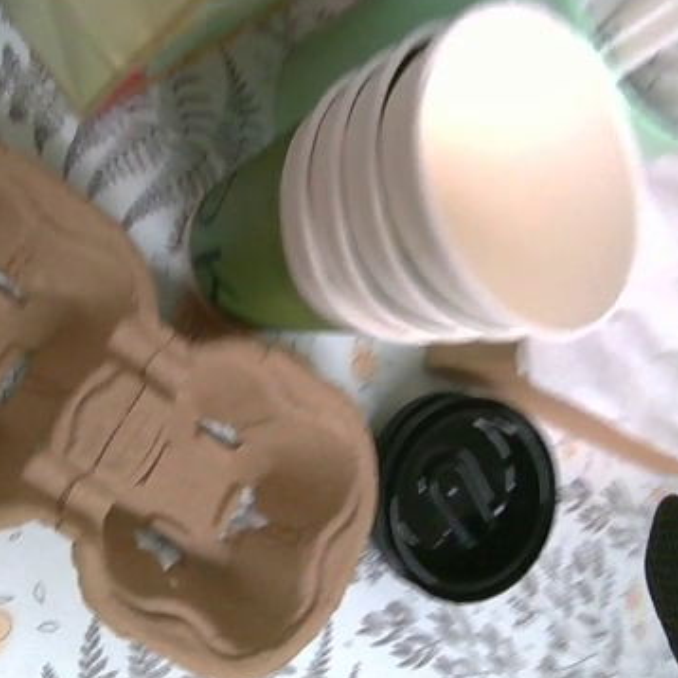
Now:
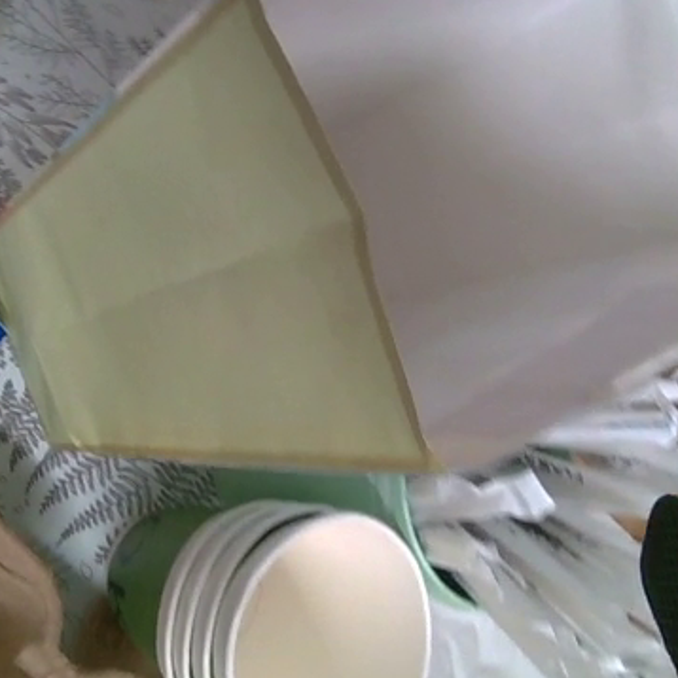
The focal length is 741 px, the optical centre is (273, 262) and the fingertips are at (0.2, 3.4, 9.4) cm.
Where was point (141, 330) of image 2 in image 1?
out of view
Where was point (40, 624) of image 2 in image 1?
[128, 294]
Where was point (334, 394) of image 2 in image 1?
out of view
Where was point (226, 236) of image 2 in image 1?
out of view
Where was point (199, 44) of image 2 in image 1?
out of view
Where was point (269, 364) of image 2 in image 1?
out of view
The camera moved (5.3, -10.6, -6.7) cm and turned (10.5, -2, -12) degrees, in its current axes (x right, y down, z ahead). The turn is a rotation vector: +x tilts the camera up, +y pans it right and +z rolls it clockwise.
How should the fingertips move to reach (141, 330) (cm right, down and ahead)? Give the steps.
Match in image 1: out of view, so can't triangulate
Depth by eye: about 22.5 cm
Right of the camera = (x - centre x) * depth / focal length = (141 - 273) * 22.5 / 741 = -4.0 cm
Down from the camera = (y - centre y) * depth / focal length = (330 - 262) * 22.5 / 741 = 2.1 cm
From the fingertips = (right, down, depth) - fingertips = (-4.0, 2.1, 22.5) - (0.2, 3.4, 9.4) = (-4.2, -1.3, 13.1) cm
If I closed now, would that point be between the fingertips? no
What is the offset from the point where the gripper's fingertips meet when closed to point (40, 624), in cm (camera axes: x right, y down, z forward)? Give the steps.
Match in image 1: (128, 294)
Lens distortion: small
Corrected for the turn = (128, 294) rotated by (-10.5, 2, 12) degrees = (134, 402)
Parallax in y = 402 - 624 = -222 px
Pixels from centre = 402 - 262 = 140 px
Depth = (focal length * move down - pixels from centre * move ahead) / parallax = (741 * (-10.6) - 140 * (-6.7)) / (-222) = (-7854.6 - (-938)) / (-222) = -6916.6 / (-222) = 31.2 cm
Right of the camera: about -9.9 cm
Down from the camera: about 15.4 cm
From the fingertips = (right, down, depth) - fingertips = (-9.9, 15.4, 31.2) - (0.2, 3.4, 9.4) = (-10.1, 12.0, 21.8) cm
If I closed now, would that point be between the fingertips? no
